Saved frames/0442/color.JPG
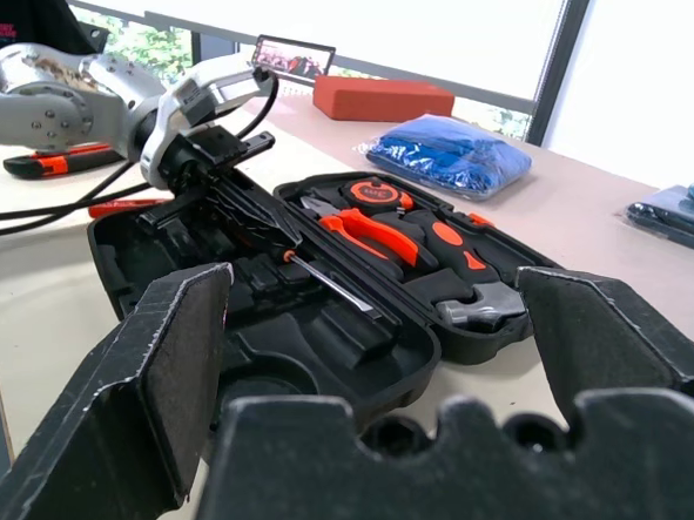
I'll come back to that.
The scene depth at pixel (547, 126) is 35.3 in.
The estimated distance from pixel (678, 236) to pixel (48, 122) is 24.4 in.
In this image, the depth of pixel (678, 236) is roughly 20.6 in.
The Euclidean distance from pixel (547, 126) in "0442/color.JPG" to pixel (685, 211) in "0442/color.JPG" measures 16.9 in.
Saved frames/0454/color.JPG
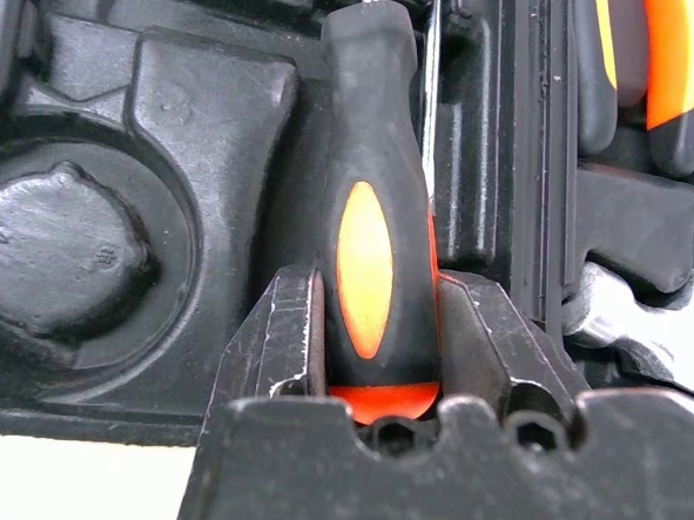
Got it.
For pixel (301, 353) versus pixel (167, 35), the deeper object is pixel (167, 35).
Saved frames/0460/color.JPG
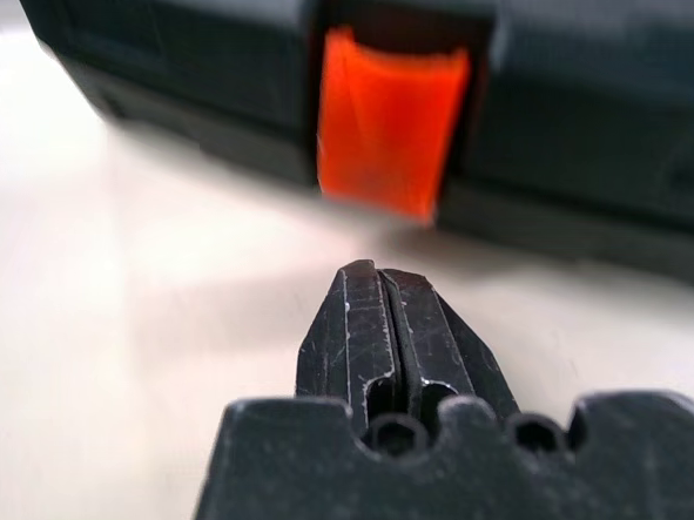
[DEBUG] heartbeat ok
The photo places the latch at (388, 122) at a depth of 3.7 in.
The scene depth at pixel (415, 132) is 3.7 in.
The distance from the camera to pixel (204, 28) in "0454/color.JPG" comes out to 4.3 in.
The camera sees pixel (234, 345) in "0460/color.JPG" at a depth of 4.6 in.
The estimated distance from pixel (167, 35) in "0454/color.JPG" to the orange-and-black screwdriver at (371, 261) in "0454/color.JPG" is 2.8 in.
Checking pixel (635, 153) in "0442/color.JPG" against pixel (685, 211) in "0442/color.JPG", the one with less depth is pixel (685, 211) in "0442/color.JPG".
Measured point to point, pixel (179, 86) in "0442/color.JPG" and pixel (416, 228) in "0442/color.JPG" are 8.2 in apart.
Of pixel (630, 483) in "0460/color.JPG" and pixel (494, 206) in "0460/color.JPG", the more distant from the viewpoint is pixel (494, 206) in "0460/color.JPG".
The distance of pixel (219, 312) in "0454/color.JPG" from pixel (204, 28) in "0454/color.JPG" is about 2.7 in.
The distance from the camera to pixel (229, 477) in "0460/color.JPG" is 1.8 in.
